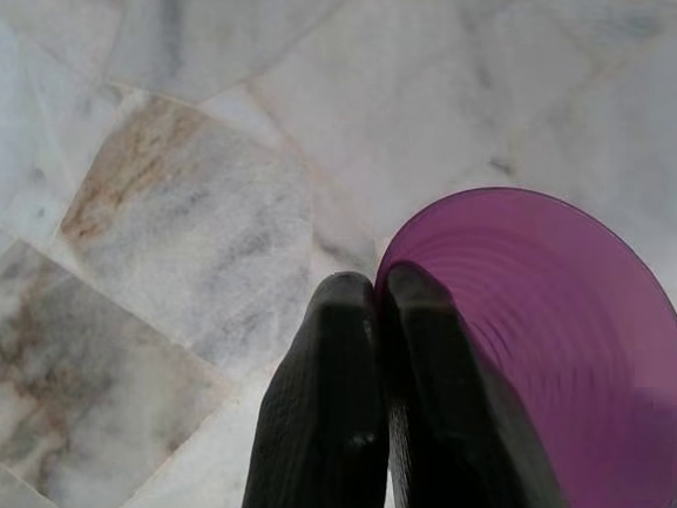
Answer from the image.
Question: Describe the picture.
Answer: Black gripper fingers hold the rim of a purple plastic cup above a grey and white marble floor with brown patches.

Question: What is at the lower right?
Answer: A purple plastic cup

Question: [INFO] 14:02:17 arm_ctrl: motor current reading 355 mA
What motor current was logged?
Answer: 355 mA

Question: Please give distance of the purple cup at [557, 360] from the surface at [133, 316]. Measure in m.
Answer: Close to 0.716 m.

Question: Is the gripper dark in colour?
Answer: Yes, the gripper's fingers are black.

